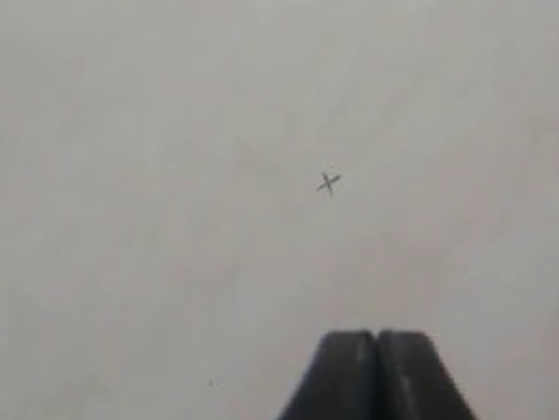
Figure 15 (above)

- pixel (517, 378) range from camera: 12.4 inches
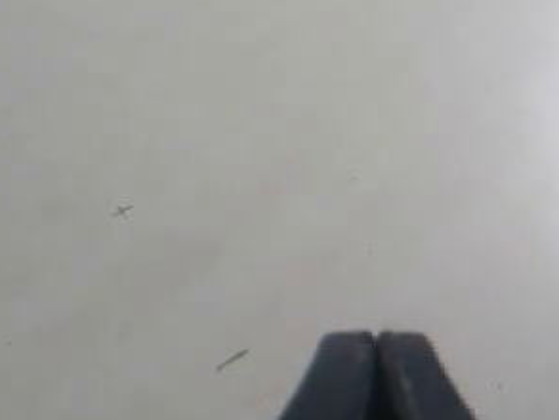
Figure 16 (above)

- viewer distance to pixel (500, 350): 13.5 inches
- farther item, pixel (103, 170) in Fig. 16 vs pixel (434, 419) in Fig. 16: pixel (103, 170) in Fig. 16
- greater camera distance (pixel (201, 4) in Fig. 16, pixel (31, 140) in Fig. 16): pixel (201, 4) in Fig. 16
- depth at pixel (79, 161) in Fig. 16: 18.2 inches
